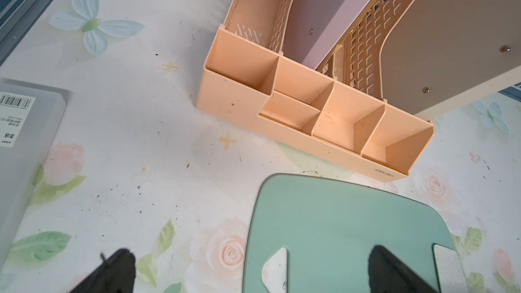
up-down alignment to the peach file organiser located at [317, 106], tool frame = down by 5.7 centimeters
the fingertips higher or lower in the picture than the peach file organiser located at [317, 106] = lower
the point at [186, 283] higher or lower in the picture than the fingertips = lower
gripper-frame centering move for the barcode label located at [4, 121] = left by 25.6 centimeters and down by 3.3 centimeters
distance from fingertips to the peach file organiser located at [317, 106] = 26.5 centimeters
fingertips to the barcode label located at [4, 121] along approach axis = 16.0 centimeters
